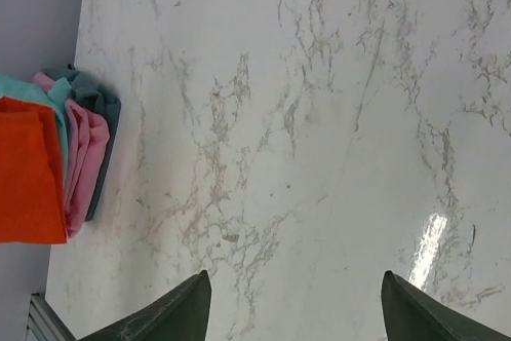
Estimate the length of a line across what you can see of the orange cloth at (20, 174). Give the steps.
True size ≈ 18.4 cm
Edges: (20, 101), (20, 241)
Apparent size = 241 − 101 = 140 px
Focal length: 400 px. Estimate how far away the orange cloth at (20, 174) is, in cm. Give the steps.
Depth = focal length × true size / apparent size = 400 × 18.4 / 140 = 52.6 cm
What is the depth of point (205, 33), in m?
0.44
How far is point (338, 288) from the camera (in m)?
0.33
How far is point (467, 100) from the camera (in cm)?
26.7
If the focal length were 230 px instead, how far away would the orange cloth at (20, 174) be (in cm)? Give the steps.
Depth = focal length × true size / apparent size = 230 × 18.4 / 140 = 30.2 cm
